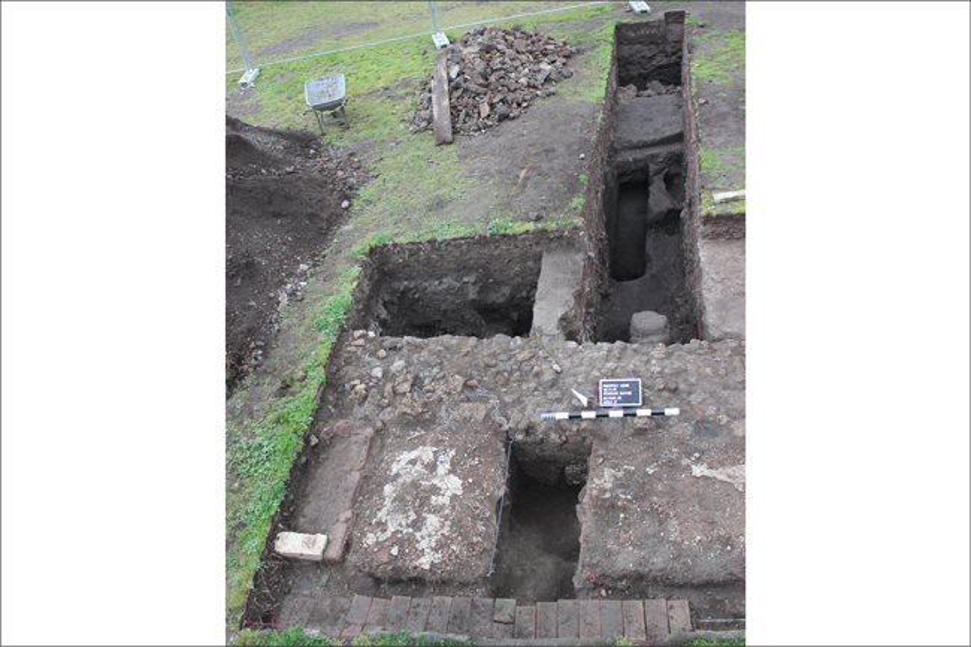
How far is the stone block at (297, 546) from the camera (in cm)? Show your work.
Endpoints: (273, 543), (325, 548)
True size ≈ 33.7 cm
Size in pixels = √((325 − 273)² + (548 − 543)²) = 52 px
Focal length ≈ 570 px
Depth = focal length × true size ÷ size in pixels = 570 × 33.7 ÷ 52 = 369.4 cm
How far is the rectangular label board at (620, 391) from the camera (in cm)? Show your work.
Endpoints: (598, 392), (642, 392)
True size ≈ 32.3 cm
Size in pixels = 642 − 598 = 44 px
Depth = focal length × true size ÷ size in pixels = 570 × 32.3 ÷ 44 = 418.4 cm
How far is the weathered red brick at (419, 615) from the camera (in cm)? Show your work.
Endpoints: (422, 597), (414, 633)
True size ≈ 20.3 cm
Size in pixels = √((422 − 414)² + (633 − 597)²) = 37 px
Depth = focal length × true size ÷ size in pixels = 570 × 20.3 ÷ 37 = 312.7 cm
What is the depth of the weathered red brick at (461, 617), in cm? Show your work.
Endpoints: (463, 596), (456, 634)
True size ≈ 21.0 cm
Size in pixels = √((463 − 456)² + (634 − 596)²) = 39 px
Depth = focal length × true size ÷ size in pixels = 570 × 21.0 ÷ 39 = 306.9 cm
